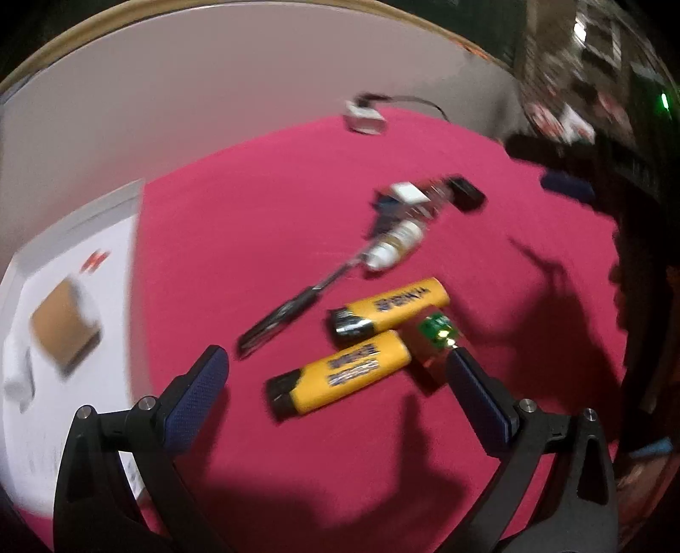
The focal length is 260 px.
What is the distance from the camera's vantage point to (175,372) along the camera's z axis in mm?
133

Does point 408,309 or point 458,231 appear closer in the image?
point 408,309

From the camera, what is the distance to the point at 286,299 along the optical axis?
0.173 meters

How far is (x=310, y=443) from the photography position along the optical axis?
4.53 inches

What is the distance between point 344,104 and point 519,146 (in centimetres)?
45.0

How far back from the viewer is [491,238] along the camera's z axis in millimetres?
222

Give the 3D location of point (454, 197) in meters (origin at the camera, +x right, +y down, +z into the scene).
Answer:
(0.127, -0.088, 0.254)

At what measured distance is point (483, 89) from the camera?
802 mm

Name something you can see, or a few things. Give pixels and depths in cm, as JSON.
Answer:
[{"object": "black pen", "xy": [280, 317], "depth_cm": 15.4}, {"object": "small white bottle", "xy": [393, 247], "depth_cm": 18.4}]

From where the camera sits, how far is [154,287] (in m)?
0.175

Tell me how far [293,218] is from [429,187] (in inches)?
5.40

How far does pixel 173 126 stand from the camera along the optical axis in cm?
27.0

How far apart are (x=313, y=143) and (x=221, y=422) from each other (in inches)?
14.37

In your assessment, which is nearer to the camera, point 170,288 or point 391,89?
point 170,288

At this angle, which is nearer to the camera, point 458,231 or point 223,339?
point 223,339

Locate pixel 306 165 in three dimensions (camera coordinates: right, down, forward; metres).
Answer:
(-0.037, -0.140, 0.301)

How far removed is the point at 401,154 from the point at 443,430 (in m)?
0.342

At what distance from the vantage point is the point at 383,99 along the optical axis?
0.404 meters
